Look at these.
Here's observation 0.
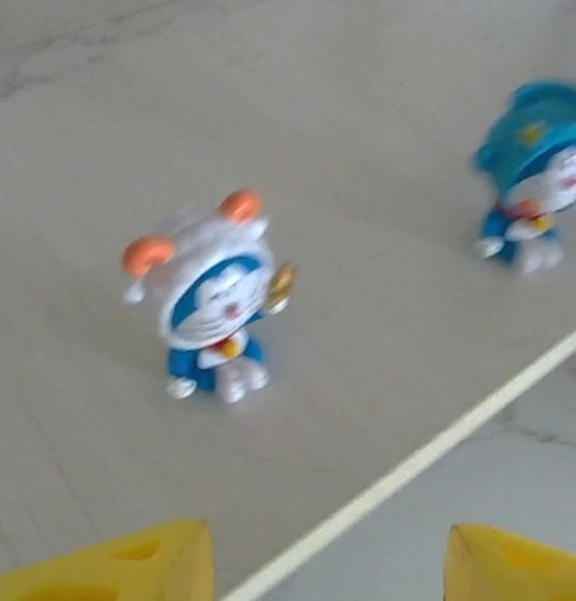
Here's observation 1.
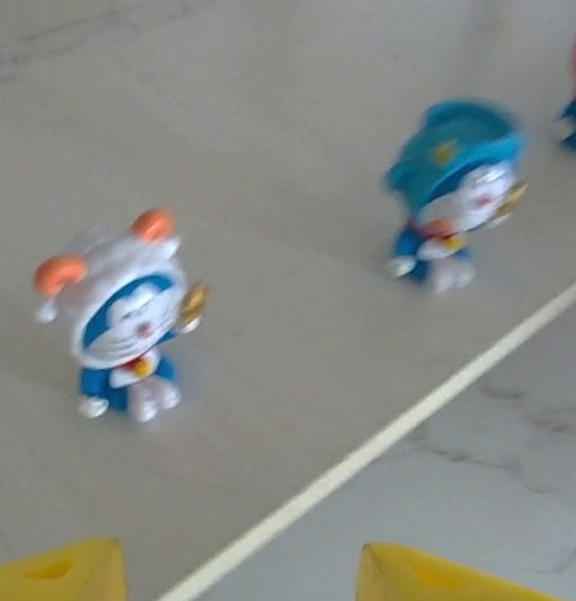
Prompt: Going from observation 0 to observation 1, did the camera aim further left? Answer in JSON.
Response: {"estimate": "no"}

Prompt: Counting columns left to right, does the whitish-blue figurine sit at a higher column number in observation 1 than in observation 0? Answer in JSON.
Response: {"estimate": "no"}

